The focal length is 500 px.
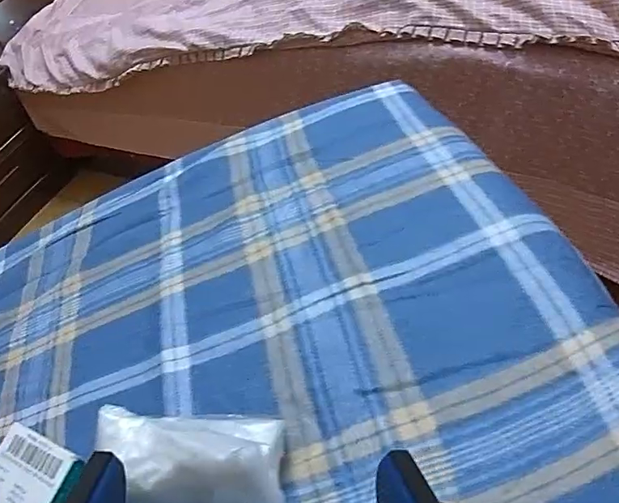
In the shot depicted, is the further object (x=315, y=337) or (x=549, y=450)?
(x=315, y=337)

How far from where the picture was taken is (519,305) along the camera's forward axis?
0.581 feet

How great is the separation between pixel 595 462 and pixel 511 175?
58.6cm

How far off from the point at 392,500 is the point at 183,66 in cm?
94.6

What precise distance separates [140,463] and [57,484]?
4.3 centimetres

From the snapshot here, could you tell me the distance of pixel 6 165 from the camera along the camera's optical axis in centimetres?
147.5

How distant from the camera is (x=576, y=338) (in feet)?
0.523

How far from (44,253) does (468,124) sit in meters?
0.554

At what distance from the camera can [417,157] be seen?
25.7 cm

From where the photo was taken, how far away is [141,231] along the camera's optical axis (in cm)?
28.5

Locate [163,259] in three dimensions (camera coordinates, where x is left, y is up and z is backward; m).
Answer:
(0.078, -0.003, -0.259)

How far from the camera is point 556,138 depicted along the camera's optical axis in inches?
22.64

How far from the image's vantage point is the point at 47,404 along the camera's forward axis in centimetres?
21.0

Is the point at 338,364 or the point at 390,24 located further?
the point at 390,24

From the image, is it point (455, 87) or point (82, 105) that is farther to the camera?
point (82, 105)

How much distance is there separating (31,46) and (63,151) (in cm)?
40.0

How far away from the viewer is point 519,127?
0.600m

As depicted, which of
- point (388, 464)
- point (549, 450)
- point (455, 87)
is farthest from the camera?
point (455, 87)

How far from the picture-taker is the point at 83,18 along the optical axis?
134.7 cm

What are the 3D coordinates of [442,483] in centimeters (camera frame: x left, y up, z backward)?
(-4.3, -7.0, -13.8)

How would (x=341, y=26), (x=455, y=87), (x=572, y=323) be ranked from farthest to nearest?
1. (x=341, y=26)
2. (x=455, y=87)
3. (x=572, y=323)

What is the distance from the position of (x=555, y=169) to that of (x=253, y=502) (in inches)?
24.06

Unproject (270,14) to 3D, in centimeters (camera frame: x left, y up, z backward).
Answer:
(5.6, 41.9, -80.1)
